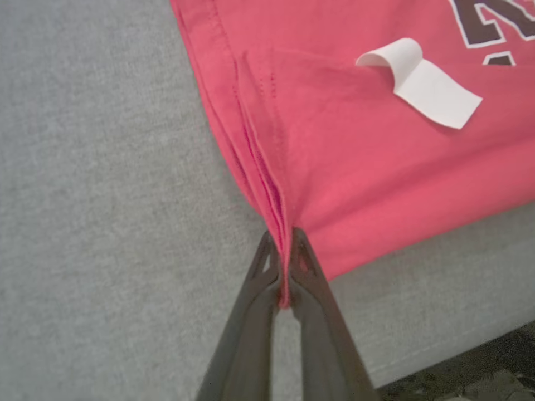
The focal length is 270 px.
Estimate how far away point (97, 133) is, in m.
0.12
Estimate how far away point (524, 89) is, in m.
0.14
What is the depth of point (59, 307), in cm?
11.3
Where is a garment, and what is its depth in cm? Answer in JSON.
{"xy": [354, 171], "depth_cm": 12.8}
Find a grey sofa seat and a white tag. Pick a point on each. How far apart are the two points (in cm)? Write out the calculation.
Grey sofa seat: at (96, 227), depth ≈ 11.6 cm
White tag: at (426, 87), depth ≈ 13.6 cm
Offset in the image plane ≈ 16.9 cm
Depth offset = 13.6 − 11.6 = 2.0 cm
Straight-line distance = √(offset in the image plane² + depth offset²) = √(16.9² + 2.0²) = 17.0 cm
